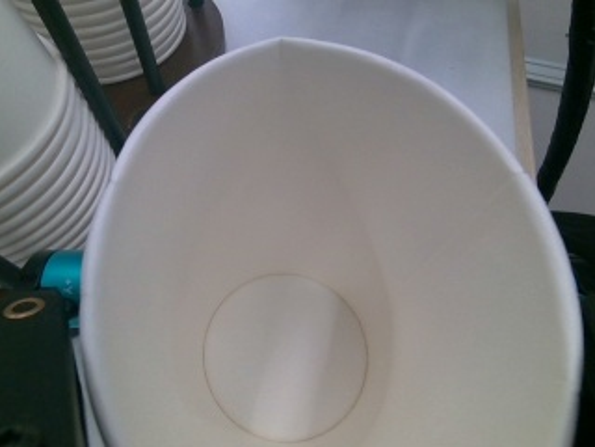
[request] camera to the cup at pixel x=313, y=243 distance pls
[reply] 12.7 centimetres
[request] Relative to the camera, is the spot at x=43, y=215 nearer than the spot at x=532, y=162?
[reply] yes
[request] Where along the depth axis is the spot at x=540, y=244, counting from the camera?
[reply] 7.4 centimetres
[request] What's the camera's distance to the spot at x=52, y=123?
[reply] 10.7 centimetres
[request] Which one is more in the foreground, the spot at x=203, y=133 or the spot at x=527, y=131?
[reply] the spot at x=203, y=133
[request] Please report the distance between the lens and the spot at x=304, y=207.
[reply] 11.5 centimetres
